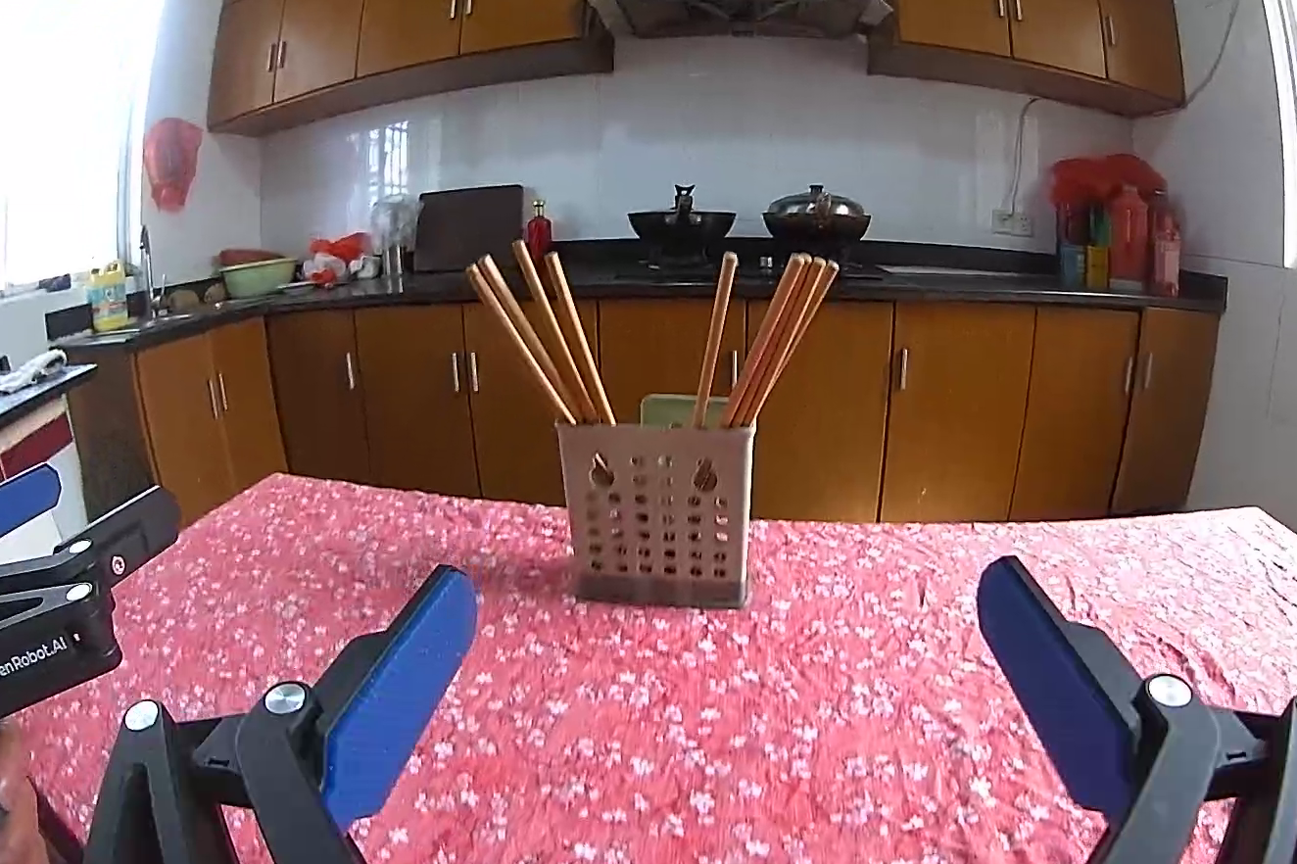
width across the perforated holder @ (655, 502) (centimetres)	12.5
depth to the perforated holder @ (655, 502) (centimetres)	40.1
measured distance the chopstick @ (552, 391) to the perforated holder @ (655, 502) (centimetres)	10.1
